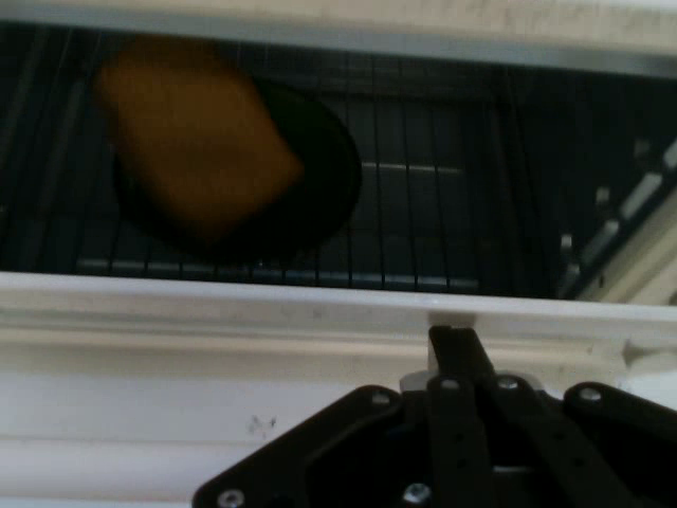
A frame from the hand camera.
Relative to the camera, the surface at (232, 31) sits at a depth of 0.22 meters.
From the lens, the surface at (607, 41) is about 0.22 meters away.
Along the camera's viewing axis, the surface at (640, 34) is 0.22 meters out.
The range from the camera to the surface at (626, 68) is 0.23 meters.
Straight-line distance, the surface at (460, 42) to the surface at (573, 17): 0.04 meters.
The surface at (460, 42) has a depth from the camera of 0.22 meters.
